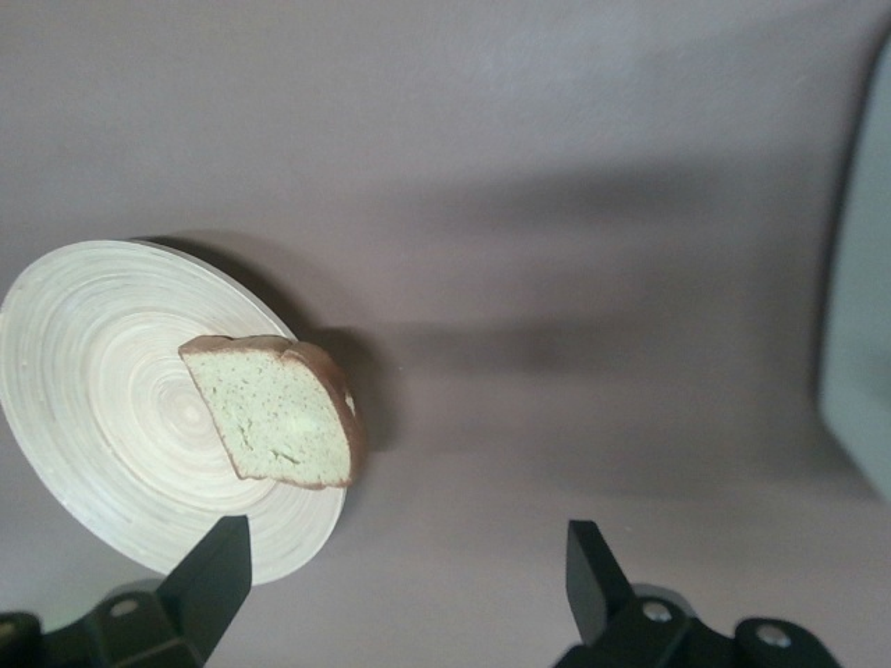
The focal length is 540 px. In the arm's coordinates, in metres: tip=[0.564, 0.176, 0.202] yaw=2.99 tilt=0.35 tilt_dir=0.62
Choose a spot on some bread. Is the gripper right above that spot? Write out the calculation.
Bread: pixel (276, 395)
Where the gripper would land: (509, 317)
Gap right in the image ~ -0.143 m
Gap up in the image ~ -0.045 m
Image right, in the arm's axes = (cos(yaw), sin(yaw)) = (cos(2.99), sin(2.99)) = (-0.989, 0.151)
Image up, in the arm's axes = (-sin(yaw), cos(yaw)) = (-0.151, -0.989)
Move = gap right * image right + gap up * image up = -0.143 * (-0.989, 0.151) + (-0.045) * (-0.151, -0.989) = (0.148, 0.023) m
Target = tip + move = (0.564, 0.176) + (0.148, 0.023) = (0.712, 0.199) m
Length of the move = sqrt(0.148**2 + 0.023**2) = 0.150 m
Lined up (within 0.02 m)? 0.150 >= 0.02, so no
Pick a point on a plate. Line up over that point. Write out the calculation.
Plate: pixel (103, 407)
Where the gripper would land: (509, 317)
Gap right in the image ~ -0.341 m
Gap up in the image ~ -0.100 m
Image right, in the arm's axes = (cos(yaw), sin(yaw)) = (cos(2.99), sin(2.99)) = (-0.989, 0.151)
Image up, in the arm's axes = (-sin(yaw), cos(yaw)) = (-0.151, -0.989)
Move = gap right * image right + gap up * image up = -0.341 * (-0.989, 0.151) + (-0.100) * (-0.151, -0.989) = (0.352, 0.047) m
Target = tip + move = (0.564, 0.176) + (0.352, 0.047) = (0.916, 0.223) m
Length of the move = sqrt(0.352**2 + 0.047**2) = 0.355 m
Already lined up (within 0.02 m)? 0.355 >= 0.02, so no
